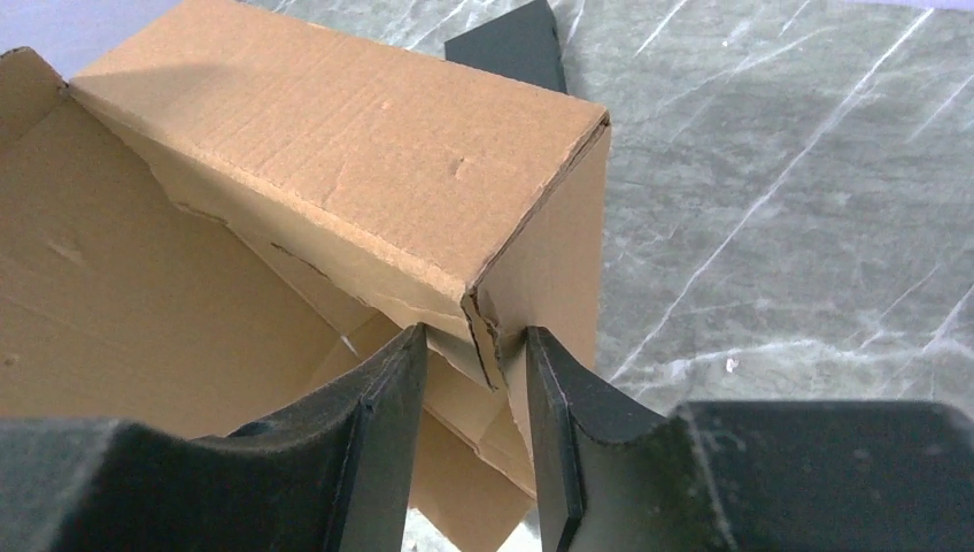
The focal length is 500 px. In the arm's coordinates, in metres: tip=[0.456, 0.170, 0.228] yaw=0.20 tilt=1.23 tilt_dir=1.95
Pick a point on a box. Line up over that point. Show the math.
Box: pixel (380, 177)
Where the gripper would land: (476, 336)
Error right in the picture ~ -0.006 m
Error up in the picture ~ 0.035 m
Picture right, in the arm's axes = (cos(yaw), sin(yaw)) = (cos(0.20), sin(0.20)) = (0.980, 0.199)
Picture up, in the arm's axes = (-sin(yaw), cos(yaw)) = (-0.199, 0.980)
Move = error right * picture right + error up * picture up = -0.006 * (0.980, 0.199) + 0.035 * (-0.199, 0.980) = (-0.013, 0.033) m
Target = tip + move = (0.456, 0.170) + (-0.013, 0.033) = (0.443, 0.203) m
Length of the move = sqrt((-0.013)**2 + 0.033**2) = 0.035 m
Already lined up (within 0.02 m)? 0.035 >= 0.02, so no
